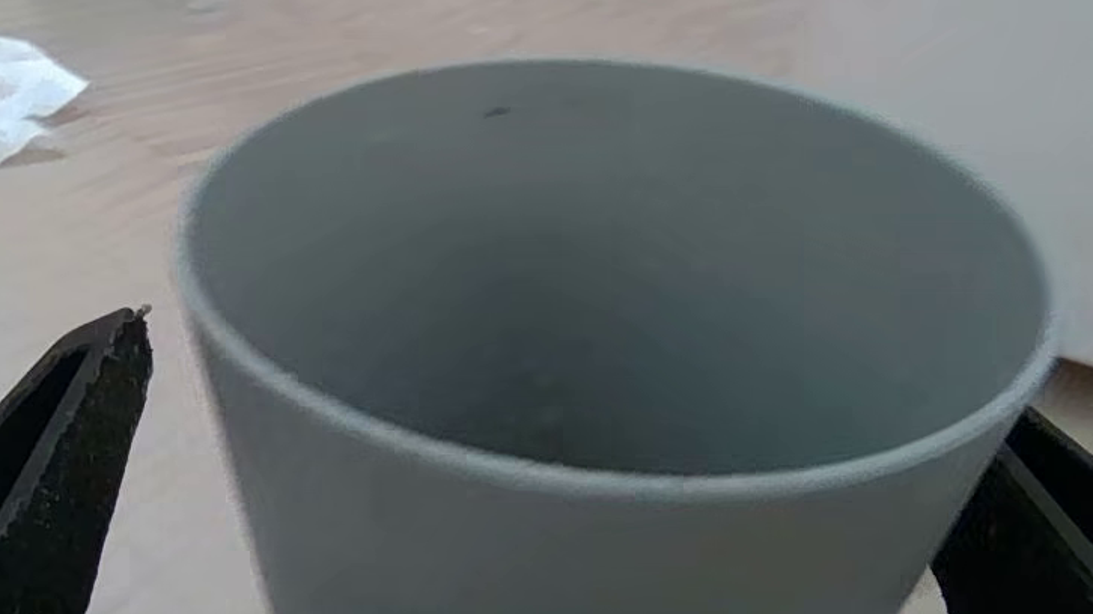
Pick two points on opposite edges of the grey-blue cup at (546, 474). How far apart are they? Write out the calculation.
Physical span: about 5.7 cm
Opposite edges: (235, 474), (979, 474)
Apparent span = 979 - 235 = 744 px
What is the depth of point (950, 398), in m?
0.092
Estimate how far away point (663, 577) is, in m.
0.065
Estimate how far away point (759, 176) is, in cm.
10.9
